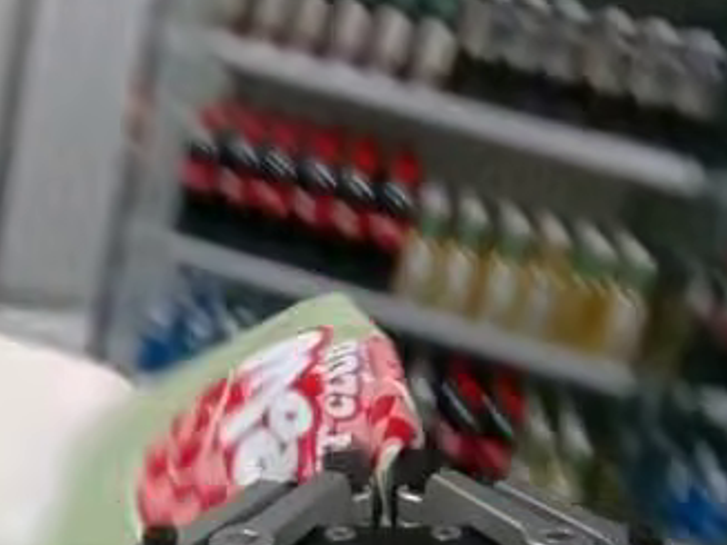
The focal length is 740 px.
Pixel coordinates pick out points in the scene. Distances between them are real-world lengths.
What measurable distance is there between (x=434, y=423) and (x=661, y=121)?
65.3 centimetres

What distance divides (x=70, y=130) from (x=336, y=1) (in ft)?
3.365

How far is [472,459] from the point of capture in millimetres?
1326

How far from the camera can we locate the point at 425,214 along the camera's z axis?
1290 mm

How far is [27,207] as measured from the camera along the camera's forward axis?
2.022 meters

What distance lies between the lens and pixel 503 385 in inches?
54.04

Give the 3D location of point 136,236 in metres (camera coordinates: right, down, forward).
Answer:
(-0.413, -0.064, 1.320)

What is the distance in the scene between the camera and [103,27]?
1.899 metres

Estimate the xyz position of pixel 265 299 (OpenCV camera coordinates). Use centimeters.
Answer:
(-20.4, 5.5, 151.6)

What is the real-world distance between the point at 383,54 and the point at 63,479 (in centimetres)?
97.6

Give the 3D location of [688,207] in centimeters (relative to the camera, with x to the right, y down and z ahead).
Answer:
(54.4, -10.8, 125.3)

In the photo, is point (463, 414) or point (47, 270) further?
point (47, 270)

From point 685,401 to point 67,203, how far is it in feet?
5.301

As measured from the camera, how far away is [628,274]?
1.281 metres

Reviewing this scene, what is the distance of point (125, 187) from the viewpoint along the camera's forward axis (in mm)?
1234

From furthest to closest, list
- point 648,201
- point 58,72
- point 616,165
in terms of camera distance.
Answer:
point 58,72, point 648,201, point 616,165

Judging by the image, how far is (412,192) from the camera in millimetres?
1295

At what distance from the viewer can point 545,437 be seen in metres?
1.318

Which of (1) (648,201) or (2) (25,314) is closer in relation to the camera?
(1) (648,201)

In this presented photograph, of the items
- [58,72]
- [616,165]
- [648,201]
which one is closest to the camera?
[616,165]

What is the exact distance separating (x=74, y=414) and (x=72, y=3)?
168.2 centimetres

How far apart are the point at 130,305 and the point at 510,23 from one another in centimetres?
84.2

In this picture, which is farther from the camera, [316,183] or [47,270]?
[47,270]
